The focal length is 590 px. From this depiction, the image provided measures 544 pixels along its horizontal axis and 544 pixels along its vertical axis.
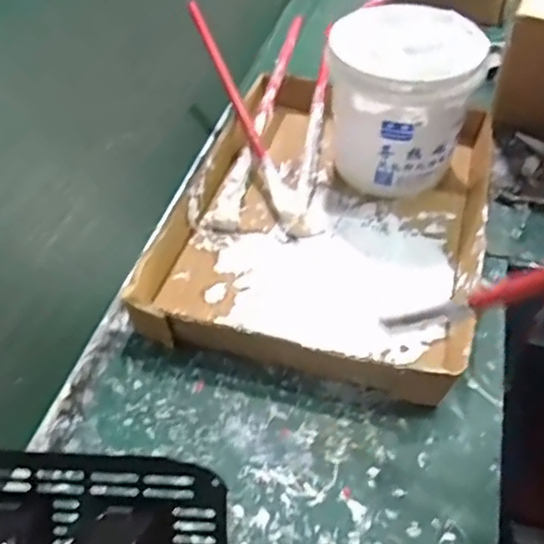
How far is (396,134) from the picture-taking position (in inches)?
18.11

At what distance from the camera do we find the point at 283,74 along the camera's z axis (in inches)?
23.19

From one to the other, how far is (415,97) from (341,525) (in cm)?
29.5

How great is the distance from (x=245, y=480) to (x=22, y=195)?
173.2 cm

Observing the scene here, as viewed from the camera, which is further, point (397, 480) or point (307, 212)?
point (307, 212)

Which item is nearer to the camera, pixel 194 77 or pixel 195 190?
pixel 195 190

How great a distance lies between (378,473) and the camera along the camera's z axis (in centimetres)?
35.5

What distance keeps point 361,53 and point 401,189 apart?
126 millimetres

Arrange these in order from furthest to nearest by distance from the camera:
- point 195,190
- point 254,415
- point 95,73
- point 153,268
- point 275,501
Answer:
point 95,73 > point 195,190 > point 153,268 > point 254,415 > point 275,501

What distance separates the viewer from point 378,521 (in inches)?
13.24

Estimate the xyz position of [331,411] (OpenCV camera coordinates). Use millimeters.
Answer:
(39, 90, 383)

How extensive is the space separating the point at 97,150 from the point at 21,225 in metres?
0.400

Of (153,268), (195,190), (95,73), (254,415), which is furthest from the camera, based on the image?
(95,73)

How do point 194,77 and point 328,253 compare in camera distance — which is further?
point 194,77

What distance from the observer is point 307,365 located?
0.388m

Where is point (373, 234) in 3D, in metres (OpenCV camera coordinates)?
(0.084, -0.031, 0.484)

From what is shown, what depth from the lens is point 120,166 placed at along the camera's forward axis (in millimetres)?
2053

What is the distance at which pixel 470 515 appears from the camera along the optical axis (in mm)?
337

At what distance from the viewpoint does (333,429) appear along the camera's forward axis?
1.229 feet

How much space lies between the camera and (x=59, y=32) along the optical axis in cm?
183.6

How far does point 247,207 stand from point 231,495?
9.65 inches

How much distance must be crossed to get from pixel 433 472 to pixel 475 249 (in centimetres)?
16.9

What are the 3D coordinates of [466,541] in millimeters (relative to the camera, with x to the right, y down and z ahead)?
(109, 150, 327)
